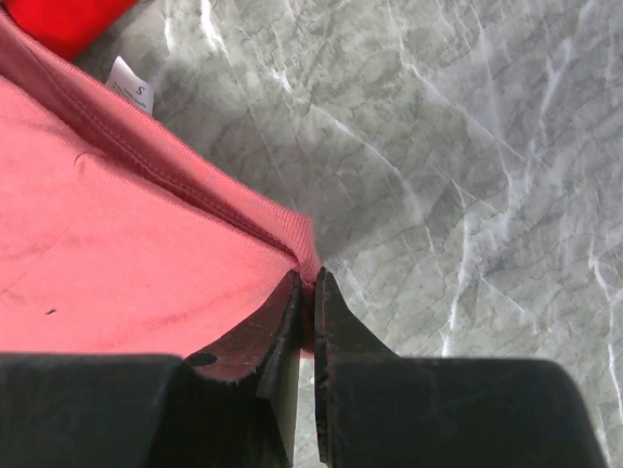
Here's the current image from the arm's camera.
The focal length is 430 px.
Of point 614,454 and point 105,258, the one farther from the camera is point 614,454.
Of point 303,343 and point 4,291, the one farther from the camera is point 4,291.
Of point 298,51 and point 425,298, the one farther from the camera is point 425,298.
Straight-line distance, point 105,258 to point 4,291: 1.8 inches.
